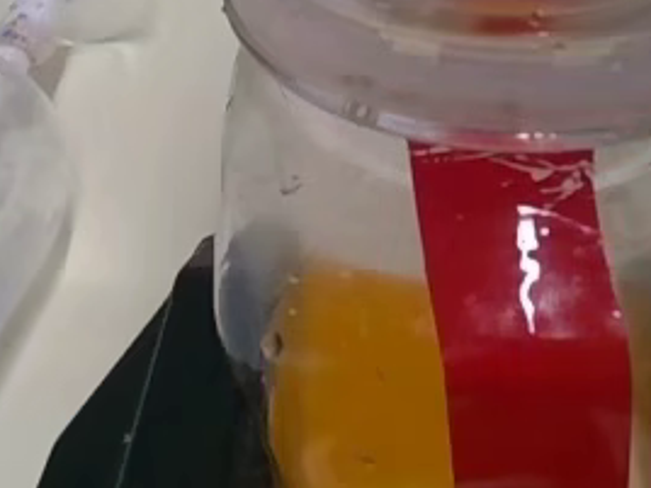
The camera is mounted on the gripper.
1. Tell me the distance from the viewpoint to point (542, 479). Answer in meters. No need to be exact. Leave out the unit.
0.06
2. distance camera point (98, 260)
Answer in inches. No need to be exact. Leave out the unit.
11
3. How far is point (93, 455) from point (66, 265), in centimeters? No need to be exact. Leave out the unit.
22
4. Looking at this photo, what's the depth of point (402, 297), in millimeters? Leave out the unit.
60
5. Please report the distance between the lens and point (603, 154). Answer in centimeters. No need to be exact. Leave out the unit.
6
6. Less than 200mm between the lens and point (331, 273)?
yes
